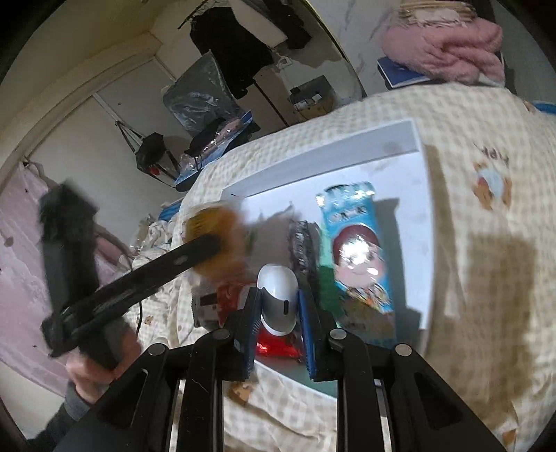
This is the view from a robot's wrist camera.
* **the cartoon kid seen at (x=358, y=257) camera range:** 12.2cm
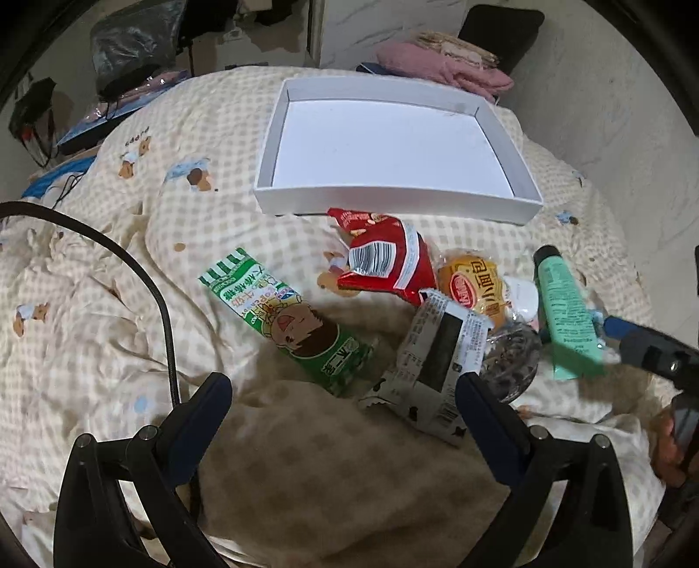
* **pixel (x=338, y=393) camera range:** 13.4cm
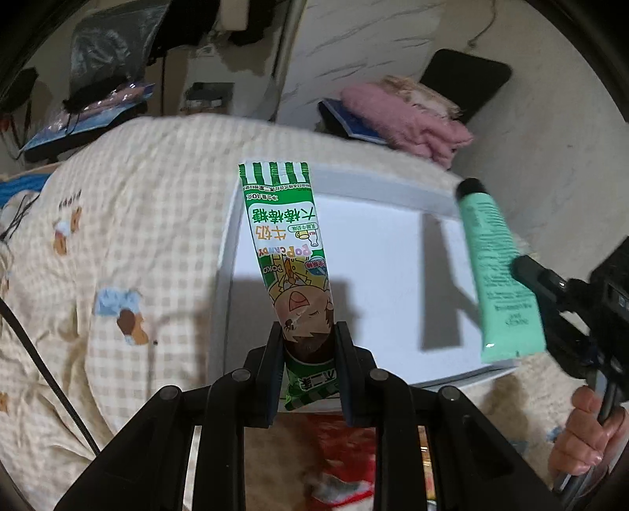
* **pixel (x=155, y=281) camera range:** 16.5cm
